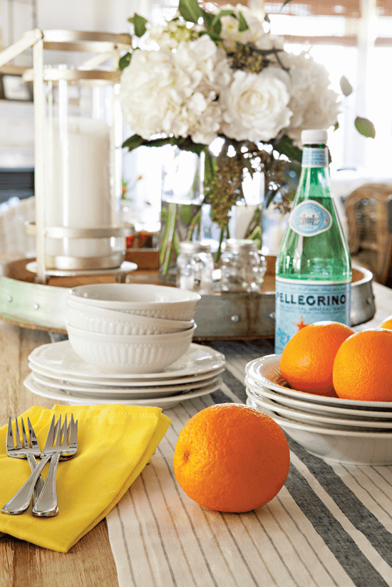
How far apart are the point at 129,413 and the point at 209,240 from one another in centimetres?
60

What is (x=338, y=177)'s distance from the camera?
741 centimetres

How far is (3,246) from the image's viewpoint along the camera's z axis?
250 cm

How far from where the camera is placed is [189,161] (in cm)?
112

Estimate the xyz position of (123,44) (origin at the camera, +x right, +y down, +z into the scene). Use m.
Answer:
(-0.13, -0.45, 1.09)

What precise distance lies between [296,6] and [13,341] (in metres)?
6.86

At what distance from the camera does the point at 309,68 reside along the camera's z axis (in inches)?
42.1

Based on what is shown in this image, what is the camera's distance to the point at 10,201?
555 centimetres

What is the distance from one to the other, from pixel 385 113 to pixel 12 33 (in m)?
4.52

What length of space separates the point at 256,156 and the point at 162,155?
183 mm

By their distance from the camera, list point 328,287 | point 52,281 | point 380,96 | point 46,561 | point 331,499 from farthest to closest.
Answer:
point 380,96 > point 52,281 > point 328,287 > point 331,499 > point 46,561

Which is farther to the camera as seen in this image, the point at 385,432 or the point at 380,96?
the point at 380,96

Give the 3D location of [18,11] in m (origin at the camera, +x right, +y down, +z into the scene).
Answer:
(-1.60, -2.54, 5.41)

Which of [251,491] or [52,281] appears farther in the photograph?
[52,281]

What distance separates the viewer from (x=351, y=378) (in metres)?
0.52

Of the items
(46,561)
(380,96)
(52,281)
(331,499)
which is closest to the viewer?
(46,561)

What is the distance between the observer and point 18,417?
1.95 feet

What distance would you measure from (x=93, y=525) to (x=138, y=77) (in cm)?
78

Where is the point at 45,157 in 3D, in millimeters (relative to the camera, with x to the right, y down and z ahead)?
(-271, -246, 1084)

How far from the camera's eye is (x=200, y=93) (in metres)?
0.98

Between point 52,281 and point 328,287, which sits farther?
point 52,281

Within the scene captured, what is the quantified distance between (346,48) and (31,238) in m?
5.91

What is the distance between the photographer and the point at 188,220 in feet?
3.73
